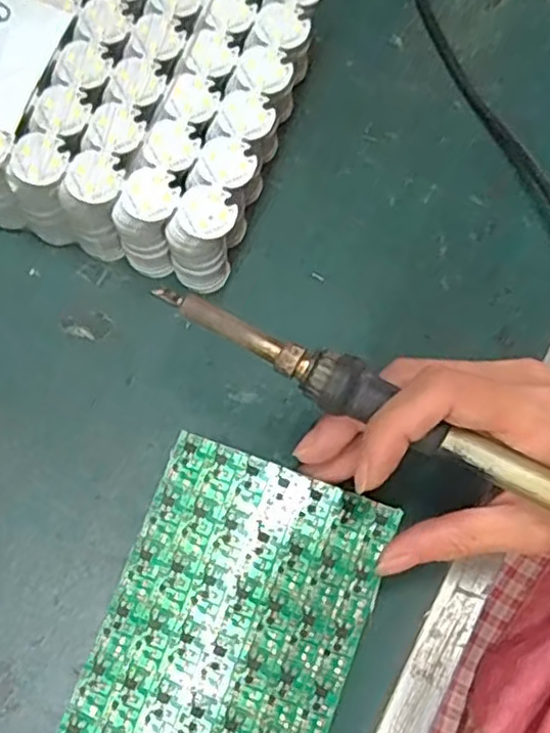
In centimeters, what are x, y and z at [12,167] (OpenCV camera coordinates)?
(-11.2, -8.2, 30.0)

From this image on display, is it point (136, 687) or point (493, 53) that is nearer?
point (136, 687)

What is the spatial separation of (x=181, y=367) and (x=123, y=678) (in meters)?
0.141

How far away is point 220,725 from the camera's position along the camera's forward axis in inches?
9.88

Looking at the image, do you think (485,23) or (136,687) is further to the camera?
(485,23)

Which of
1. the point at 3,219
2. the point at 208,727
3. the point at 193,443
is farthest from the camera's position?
the point at 3,219

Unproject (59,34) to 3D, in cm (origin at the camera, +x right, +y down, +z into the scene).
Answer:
(-9.7, -14.6, 32.6)

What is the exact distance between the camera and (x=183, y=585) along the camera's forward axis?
10.64 inches

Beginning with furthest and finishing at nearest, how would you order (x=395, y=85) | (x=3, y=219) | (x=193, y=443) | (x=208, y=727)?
1. (x=395, y=85)
2. (x=3, y=219)
3. (x=193, y=443)
4. (x=208, y=727)

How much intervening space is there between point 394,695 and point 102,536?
0.141 m

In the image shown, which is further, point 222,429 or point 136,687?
point 222,429

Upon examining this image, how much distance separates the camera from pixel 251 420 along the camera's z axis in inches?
12.54

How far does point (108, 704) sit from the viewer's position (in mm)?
253

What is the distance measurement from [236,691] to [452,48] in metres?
0.347

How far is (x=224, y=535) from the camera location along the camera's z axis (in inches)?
10.94

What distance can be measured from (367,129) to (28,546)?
269 mm

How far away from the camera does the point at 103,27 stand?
32.9cm

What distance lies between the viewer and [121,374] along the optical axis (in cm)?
32.4

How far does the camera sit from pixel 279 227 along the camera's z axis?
1.176 ft

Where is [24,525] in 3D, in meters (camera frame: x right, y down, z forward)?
(-0.111, 0.070, 0.292)

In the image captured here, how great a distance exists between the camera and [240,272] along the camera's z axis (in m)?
0.350

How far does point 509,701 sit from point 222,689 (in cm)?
20.2

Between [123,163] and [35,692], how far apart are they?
226 millimetres
